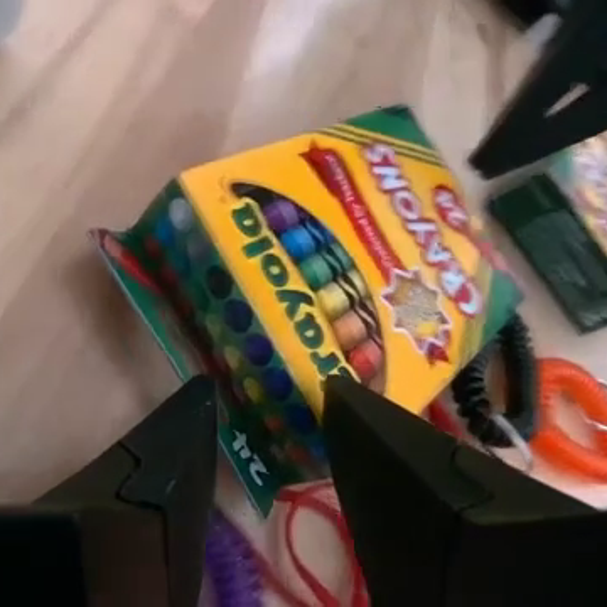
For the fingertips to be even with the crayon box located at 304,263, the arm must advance 0.017 meters.
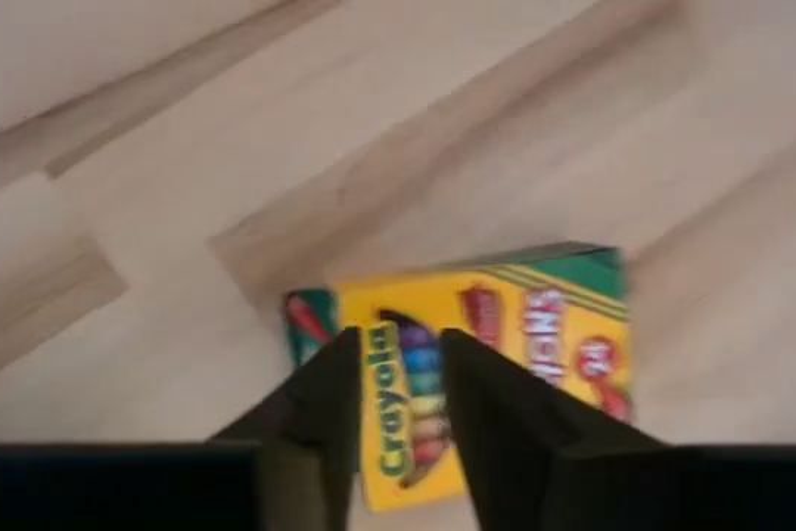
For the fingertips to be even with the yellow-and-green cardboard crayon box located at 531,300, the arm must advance 0.045 meters.
